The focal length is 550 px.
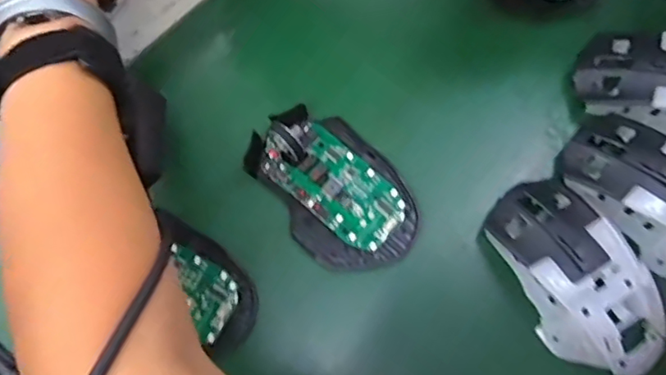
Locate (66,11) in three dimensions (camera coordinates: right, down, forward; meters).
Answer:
(-0.134, -0.089, 0.276)

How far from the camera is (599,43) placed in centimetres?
35.3

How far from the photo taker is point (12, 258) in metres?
0.221

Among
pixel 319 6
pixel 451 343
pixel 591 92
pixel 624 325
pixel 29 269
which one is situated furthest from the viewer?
pixel 319 6

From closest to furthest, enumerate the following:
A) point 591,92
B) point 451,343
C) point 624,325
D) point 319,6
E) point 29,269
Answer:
point 29,269
point 624,325
point 591,92
point 451,343
point 319,6

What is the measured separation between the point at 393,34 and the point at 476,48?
65 mm

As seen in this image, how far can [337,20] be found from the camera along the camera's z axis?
0.436m

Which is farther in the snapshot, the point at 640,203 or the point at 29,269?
the point at 640,203

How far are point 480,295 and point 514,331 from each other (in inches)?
1.33

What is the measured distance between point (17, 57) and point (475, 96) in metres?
0.317

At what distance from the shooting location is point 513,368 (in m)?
0.381

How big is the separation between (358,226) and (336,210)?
16mm

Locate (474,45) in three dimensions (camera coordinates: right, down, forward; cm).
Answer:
(10.9, -11.0, 42.2)

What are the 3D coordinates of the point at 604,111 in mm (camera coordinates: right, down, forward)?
(168, -47, 339)

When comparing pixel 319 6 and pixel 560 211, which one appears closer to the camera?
pixel 560 211

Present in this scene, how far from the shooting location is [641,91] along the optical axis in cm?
32.3

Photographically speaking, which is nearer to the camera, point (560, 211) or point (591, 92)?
point (560, 211)

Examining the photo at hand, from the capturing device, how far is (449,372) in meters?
0.377

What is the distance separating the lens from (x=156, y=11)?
0.394 m

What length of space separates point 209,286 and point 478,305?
19.8cm

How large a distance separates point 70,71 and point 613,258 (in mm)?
291

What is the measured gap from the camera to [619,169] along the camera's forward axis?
30.9 cm

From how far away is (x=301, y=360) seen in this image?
34.6 cm
